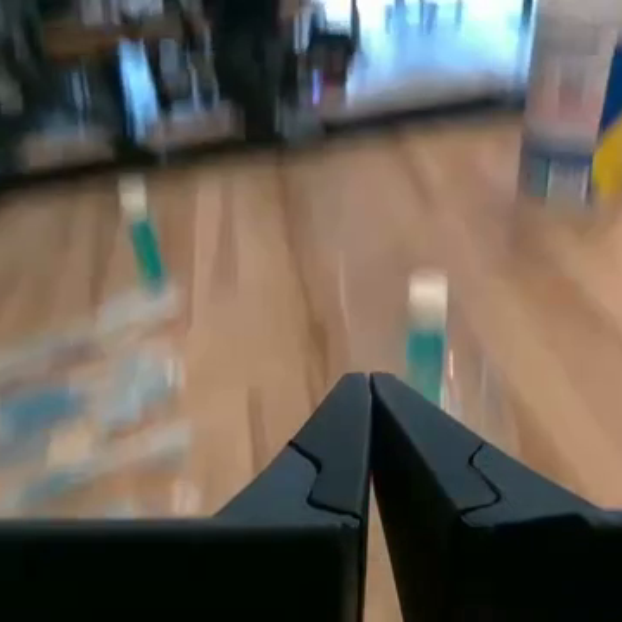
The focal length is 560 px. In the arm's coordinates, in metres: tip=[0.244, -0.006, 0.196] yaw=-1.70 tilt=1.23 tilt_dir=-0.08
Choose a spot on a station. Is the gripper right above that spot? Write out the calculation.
Station: pixel (431, 374)
Going straight down, the gripper lands: below the picture
Error right in the picture ~ 0.028 m
Error up in the picture ~ 0.155 m
Picture right, in the arm's axes = (cos(yaw), sin(yaw)) = (cos(-1.70), sin(-1.70)) = (-0.129, -0.992)
Picture up, in the arm's axes = (-sin(yaw), cos(yaw)) = (0.992, -0.129)
Move = error right * picture right + error up * picture up = 0.028 * (-0.129, -0.992) + 0.155 * (0.992, -0.129) = (0.150, -0.048) m
Target = tip + move = (0.244, -0.006) + (0.150, -0.048) = (0.394, -0.054) m
Length of the move = sqrt(0.150**2 + (-0.048)**2) = 0.157 m
Lined up (within 0.02 m)? 0.157 >= 0.02, so no
